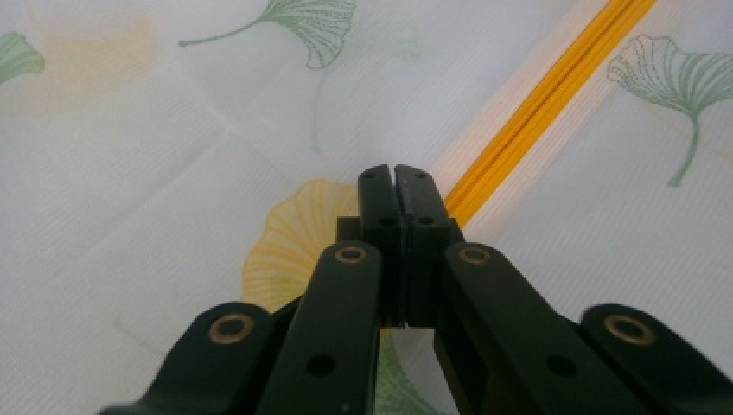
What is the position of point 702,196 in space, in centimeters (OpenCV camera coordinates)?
(10.3, -0.4, 11.4)

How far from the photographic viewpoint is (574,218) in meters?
0.11

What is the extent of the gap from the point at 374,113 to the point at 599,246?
0.258 feet

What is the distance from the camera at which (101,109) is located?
12.2cm

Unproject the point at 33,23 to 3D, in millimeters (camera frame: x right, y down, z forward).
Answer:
(-118, -65, 132)

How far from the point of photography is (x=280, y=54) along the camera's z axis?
0.13m

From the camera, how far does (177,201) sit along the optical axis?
114mm

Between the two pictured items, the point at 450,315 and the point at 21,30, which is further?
the point at 21,30

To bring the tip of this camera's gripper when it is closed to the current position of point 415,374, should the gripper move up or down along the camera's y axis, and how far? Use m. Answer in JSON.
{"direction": "down", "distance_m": 0.043}

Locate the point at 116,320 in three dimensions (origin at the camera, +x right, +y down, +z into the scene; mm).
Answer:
(-70, 32, 105)

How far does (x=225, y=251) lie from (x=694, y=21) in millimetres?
175

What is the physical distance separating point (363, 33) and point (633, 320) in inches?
4.45

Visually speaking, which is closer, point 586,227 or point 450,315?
point 450,315

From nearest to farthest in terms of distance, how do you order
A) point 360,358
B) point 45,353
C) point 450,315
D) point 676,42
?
point 360,358 → point 450,315 → point 45,353 → point 676,42

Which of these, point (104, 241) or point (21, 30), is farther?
point (21, 30)

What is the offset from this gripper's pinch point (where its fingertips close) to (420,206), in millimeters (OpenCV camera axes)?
(2, -2, -28)

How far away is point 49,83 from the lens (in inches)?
4.93

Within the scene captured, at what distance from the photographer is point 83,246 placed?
110 millimetres

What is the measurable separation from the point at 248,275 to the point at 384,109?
0.07 m

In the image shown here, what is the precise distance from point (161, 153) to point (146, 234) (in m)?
0.03

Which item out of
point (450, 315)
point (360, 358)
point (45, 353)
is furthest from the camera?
point (45, 353)

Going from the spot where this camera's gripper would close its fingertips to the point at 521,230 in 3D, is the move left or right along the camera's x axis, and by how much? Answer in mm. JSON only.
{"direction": "right", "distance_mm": 36}

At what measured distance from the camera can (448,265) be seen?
0.07 metres

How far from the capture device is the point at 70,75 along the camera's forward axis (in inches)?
4.96

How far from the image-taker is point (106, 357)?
102 mm

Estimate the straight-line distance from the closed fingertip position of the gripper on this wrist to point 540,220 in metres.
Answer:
0.04

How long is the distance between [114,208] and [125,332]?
0.04 m
